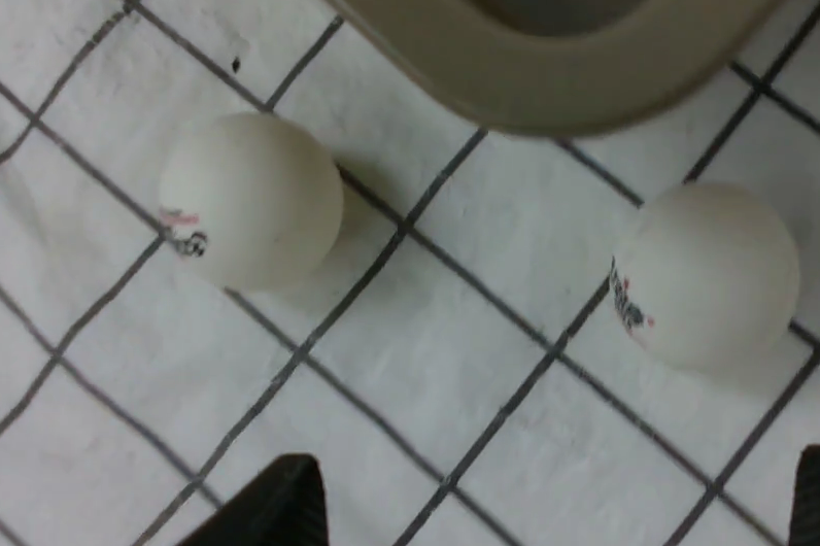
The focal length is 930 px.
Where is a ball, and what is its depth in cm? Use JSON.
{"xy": [250, 195], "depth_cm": 19.8}
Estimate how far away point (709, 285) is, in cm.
19.1
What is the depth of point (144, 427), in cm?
23.1
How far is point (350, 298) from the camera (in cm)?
23.0
